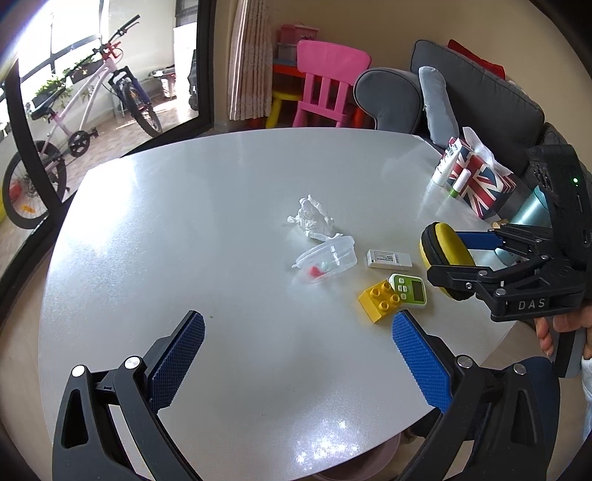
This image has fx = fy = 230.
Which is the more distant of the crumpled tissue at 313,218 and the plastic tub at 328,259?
Ranking the crumpled tissue at 313,218 and the plastic tub at 328,259 by depth, the farther comes out as the crumpled tissue.
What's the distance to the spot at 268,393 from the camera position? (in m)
In camera coordinates, the spot at 268,393 has a depth of 0.163 meters.
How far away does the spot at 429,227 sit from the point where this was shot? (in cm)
The estimated depth of the spot at 429,227 from the camera is 17.5 centimeters.
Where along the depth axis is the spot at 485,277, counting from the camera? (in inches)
The depth of the spot at 485,277 is 4.4 inches.
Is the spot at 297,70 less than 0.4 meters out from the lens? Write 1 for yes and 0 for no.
0
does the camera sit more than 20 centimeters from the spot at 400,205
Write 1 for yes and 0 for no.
1
